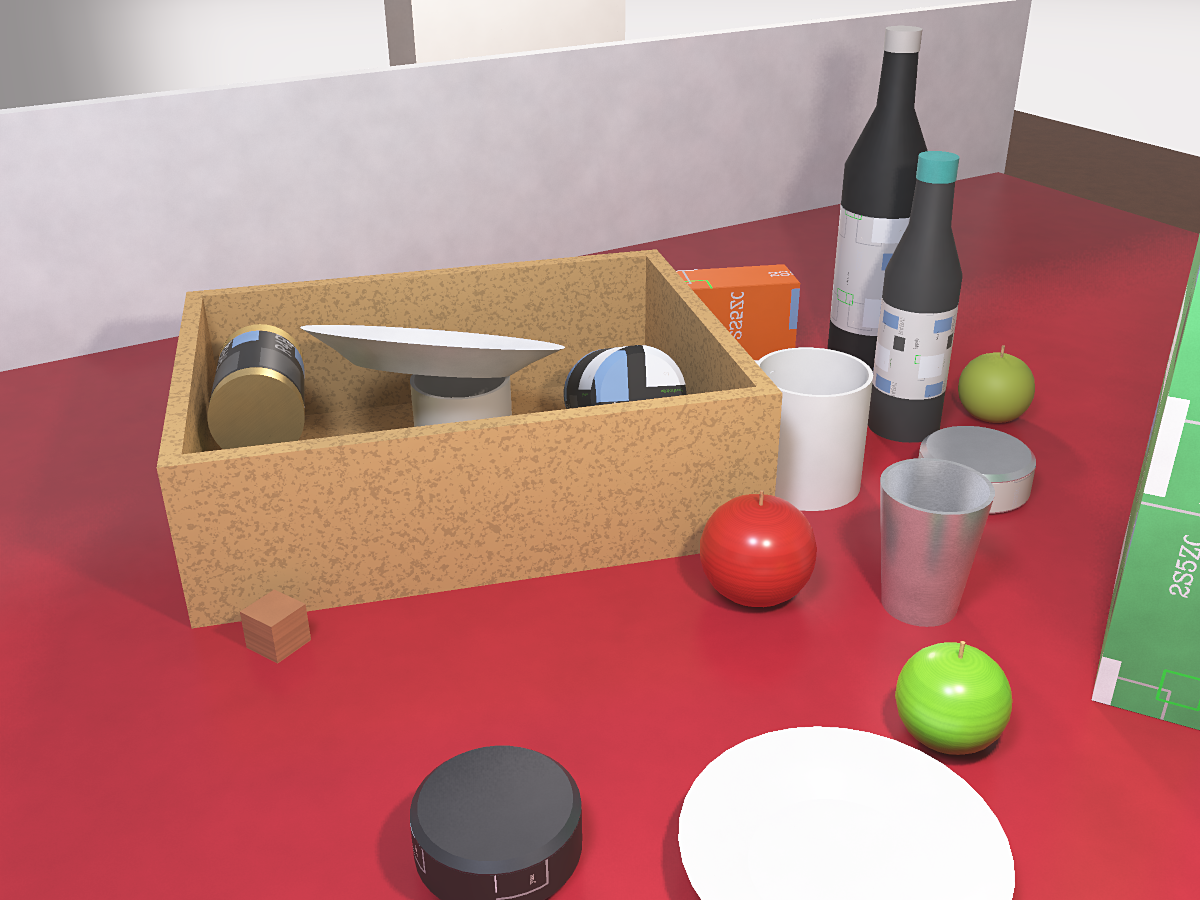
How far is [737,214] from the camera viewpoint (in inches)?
58.15

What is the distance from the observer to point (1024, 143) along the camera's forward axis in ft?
17.88

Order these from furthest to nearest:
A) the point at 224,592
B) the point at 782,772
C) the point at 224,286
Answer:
the point at 224,286 > the point at 224,592 > the point at 782,772

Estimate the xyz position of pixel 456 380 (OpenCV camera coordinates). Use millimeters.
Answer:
(-114, -55, 931)

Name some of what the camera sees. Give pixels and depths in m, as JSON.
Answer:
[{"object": "mug", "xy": [820, 425], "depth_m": 0.846}]

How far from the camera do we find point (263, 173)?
115.7 cm

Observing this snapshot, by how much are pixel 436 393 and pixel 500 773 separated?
40.0cm

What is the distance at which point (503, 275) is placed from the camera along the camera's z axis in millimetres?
1004

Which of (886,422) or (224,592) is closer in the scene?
(224,592)

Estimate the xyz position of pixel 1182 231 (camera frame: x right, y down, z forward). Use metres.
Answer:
(0.718, -0.269, 1.446)

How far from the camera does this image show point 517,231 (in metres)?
1.33

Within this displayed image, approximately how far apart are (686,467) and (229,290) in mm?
423

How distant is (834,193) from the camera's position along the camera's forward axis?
1.54 metres

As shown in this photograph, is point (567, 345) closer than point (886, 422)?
No

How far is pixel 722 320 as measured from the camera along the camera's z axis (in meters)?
1.06

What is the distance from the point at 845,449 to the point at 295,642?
411 millimetres

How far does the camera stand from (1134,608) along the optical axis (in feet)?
2.15

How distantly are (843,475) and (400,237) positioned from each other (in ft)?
1.99
